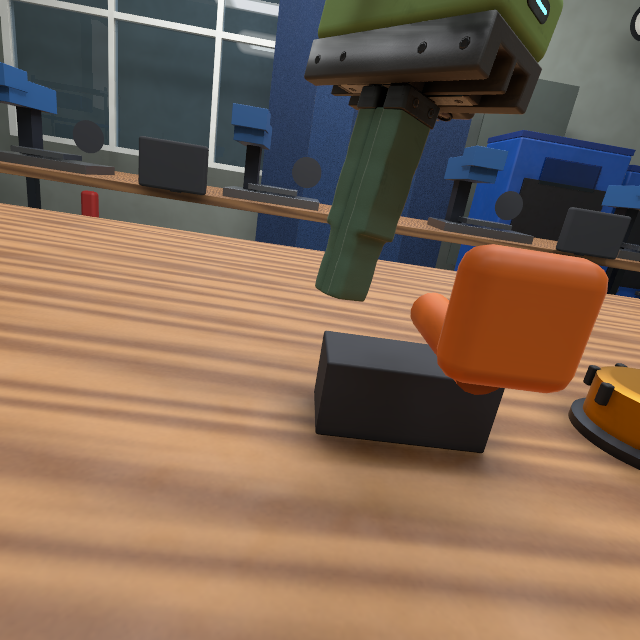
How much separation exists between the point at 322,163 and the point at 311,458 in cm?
492.5

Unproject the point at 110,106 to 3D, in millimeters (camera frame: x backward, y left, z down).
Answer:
(-4566, 2333, -2377)

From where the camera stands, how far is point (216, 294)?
546mm

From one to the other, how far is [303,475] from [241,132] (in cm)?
225.9

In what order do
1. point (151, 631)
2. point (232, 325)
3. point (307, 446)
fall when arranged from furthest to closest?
point (232, 325) → point (307, 446) → point (151, 631)

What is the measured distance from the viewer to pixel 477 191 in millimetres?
4140

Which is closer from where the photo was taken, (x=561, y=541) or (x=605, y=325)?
(x=561, y=541)

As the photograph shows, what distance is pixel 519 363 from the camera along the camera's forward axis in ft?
0.504

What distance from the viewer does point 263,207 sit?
223.7 cm

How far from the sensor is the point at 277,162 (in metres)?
4.775

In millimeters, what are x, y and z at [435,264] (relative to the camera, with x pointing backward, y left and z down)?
(-5219, -1470, -706)

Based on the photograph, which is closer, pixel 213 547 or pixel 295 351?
pixel 213 547

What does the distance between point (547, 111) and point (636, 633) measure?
577.0 centimetres

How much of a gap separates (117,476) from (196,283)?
39.4 cm

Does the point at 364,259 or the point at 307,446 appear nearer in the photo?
the point at 364,259

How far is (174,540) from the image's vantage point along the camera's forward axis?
0.185 meters

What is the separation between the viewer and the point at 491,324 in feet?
0.487

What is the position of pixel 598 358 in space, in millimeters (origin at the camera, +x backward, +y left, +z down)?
(-538, -366, 51)

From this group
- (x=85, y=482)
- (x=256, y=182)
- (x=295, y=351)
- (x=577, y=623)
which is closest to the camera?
(x=577, y=623)

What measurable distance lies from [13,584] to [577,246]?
267.1cm

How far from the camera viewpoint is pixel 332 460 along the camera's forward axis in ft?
0.840

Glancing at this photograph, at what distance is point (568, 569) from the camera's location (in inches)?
8.03
